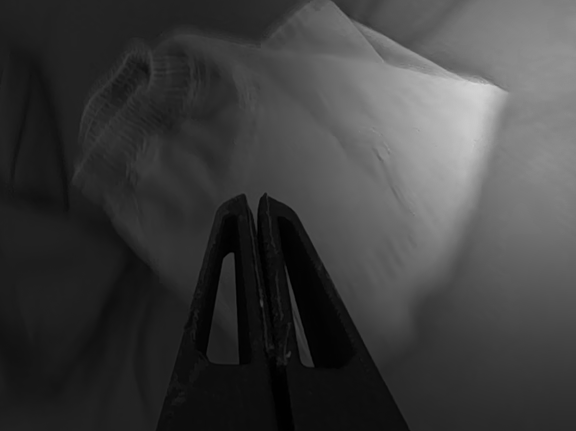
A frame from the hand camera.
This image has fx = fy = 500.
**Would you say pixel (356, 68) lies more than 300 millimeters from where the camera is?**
Yep.

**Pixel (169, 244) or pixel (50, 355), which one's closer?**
Pixel (169, 244).

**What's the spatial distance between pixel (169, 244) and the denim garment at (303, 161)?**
131 millimeters.

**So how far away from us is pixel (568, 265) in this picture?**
473 millimeters.

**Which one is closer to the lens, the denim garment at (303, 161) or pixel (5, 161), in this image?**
The denim garment at (303, 161).

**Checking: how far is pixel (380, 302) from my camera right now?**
392 millimeters.

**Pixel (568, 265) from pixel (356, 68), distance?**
256 millimeters.

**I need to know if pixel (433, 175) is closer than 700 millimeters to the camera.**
Yep.

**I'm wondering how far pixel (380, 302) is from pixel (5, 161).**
388 millimeters.

